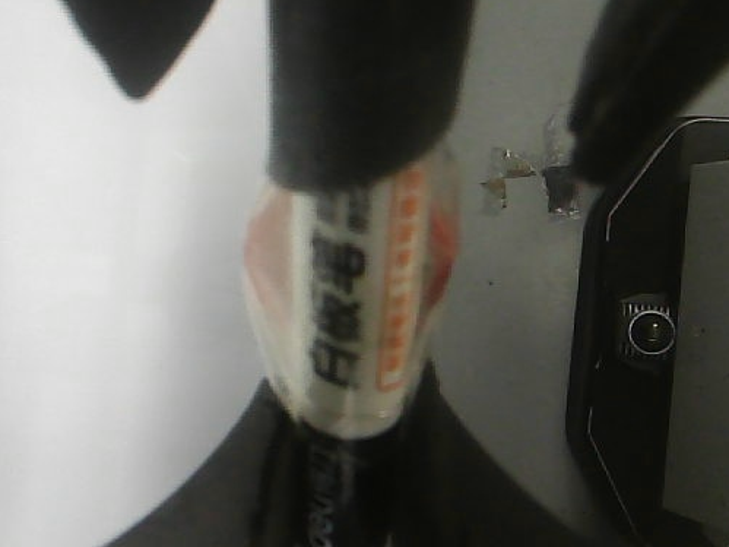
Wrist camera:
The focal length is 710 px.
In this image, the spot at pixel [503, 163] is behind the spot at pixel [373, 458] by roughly 91.2 cm.
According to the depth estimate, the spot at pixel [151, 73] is 7.7 cm from the camera.
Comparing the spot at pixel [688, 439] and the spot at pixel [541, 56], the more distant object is the spot at pixel [541, 56].
